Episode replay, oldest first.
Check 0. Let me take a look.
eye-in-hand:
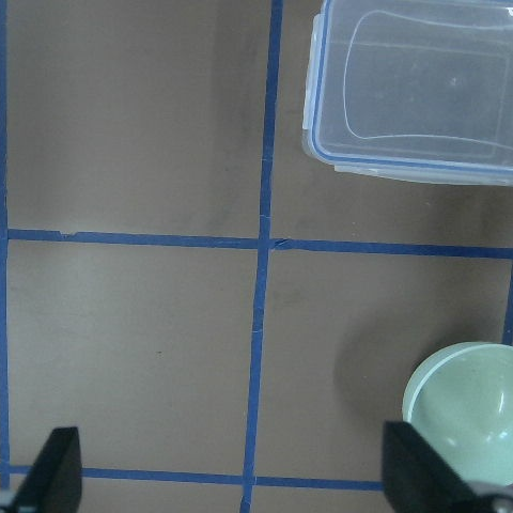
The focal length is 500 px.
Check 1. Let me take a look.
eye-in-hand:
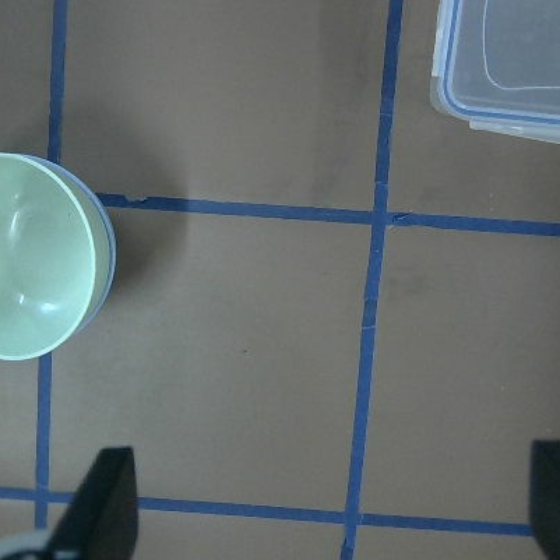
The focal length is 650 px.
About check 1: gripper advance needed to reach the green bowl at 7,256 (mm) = 326
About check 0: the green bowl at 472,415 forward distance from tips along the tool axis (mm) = 307
